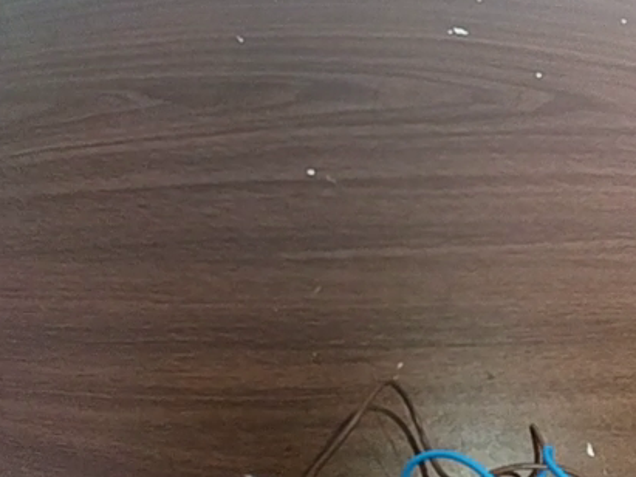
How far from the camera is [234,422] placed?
0.158 metres

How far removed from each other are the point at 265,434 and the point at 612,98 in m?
0.246

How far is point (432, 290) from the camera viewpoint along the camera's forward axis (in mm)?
184

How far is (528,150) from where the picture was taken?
0.737 feet

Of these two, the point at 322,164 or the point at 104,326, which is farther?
the point at 322,164

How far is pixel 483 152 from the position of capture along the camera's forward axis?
224mm

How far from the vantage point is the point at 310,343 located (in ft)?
0.570

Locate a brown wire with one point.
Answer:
(336,437)

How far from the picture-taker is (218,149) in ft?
0.746

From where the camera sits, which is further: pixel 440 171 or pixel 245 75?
pixel 245 75

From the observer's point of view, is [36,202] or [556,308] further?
[36,202]

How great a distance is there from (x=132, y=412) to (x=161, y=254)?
6.2cm

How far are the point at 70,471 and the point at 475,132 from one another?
21.7 cm

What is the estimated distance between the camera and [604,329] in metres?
0.171

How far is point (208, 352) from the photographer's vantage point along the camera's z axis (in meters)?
0.173

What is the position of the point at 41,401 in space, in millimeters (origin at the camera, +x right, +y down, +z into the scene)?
(-99, 56, 161)

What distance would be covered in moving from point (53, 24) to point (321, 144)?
0.726ft

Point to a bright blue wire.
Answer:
[437, 454]

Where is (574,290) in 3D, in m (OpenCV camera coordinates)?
(0.098, 0.020, 0.182)
